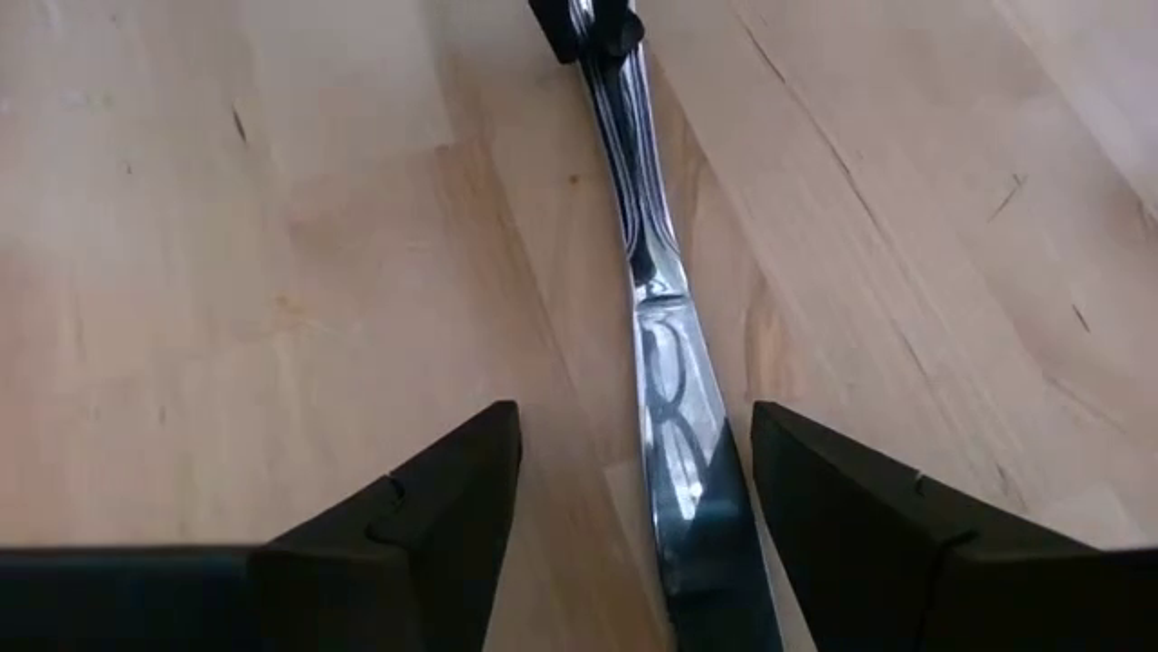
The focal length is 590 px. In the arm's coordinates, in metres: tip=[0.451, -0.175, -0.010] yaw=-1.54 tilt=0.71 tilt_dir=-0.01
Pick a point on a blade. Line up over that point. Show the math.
Blade: at (673, 455)
Going straight down, the gripper lands at: (638, 433)
Error right in the image ≈ 0.006 m
Error up in the image ≈ -0.004 m
Image right, in the arm's axes = (cos(yaw), sin(yaw)) = (cos(-1.54), sin(-1.54)) = (0.031, -1.000)
Image up, in the arm's axes = (-sin(yaw), cos(yaw)) = (1.000, 0.031)
Move = error right × image right + error up × image up = 0.006 × (0.031, -1.000) + (-0.004) × (1.000, 0.031) = (-0.004, -0.006) m
Goal = tip + move = (0.451, -0.175) + (-0.004, -0.006) = (0.447, -0.181) m
Length of the move = √((-0.004)² + (-0.006)²) = 0.007 m
Lined up before moving (within 0.02 m)? 0.007 < 0.02, so yes
